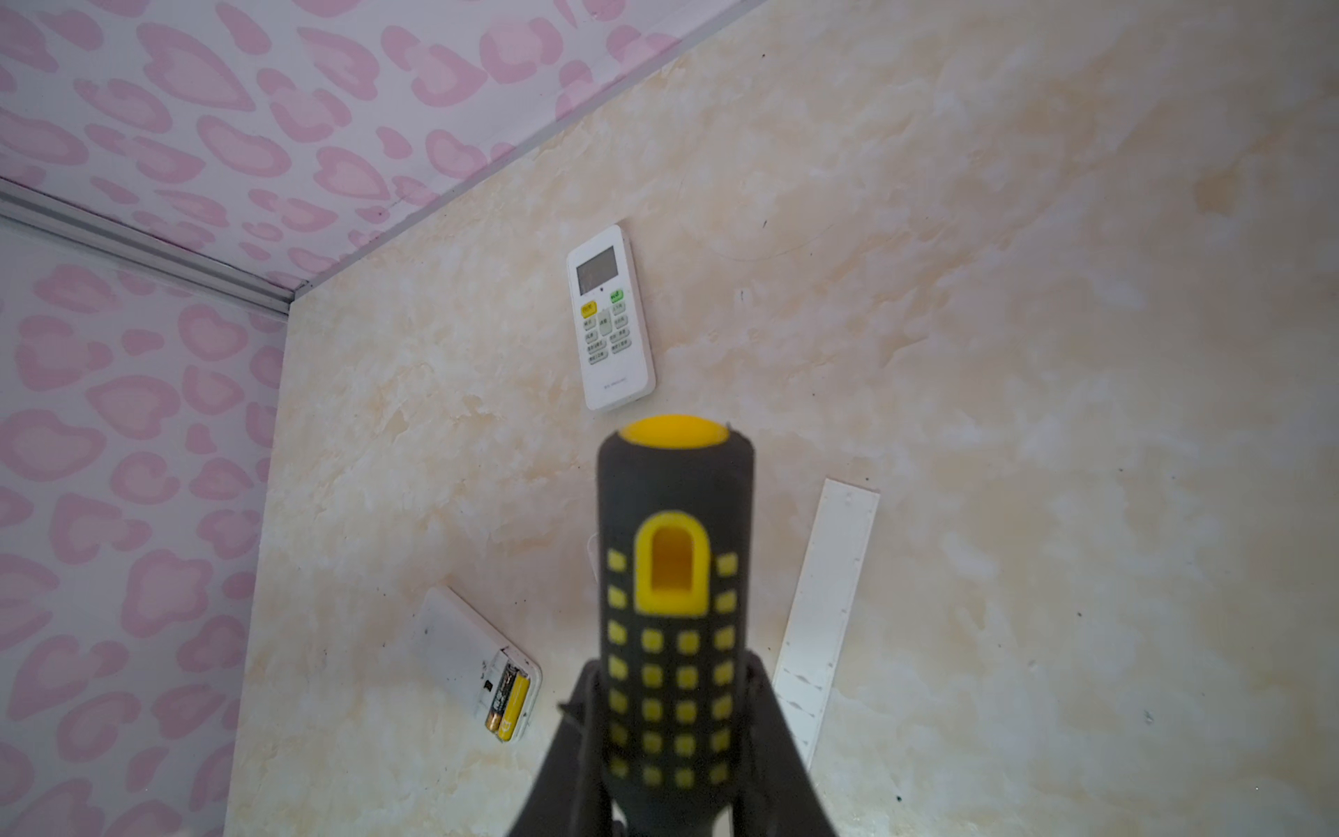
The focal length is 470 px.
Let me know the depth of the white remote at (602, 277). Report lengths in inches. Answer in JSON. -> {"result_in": 14.1}
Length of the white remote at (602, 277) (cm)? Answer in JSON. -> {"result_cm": 13.2}
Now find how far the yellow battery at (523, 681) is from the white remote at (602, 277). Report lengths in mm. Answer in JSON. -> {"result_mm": 282}
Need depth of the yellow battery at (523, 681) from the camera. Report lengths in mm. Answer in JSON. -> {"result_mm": 333}
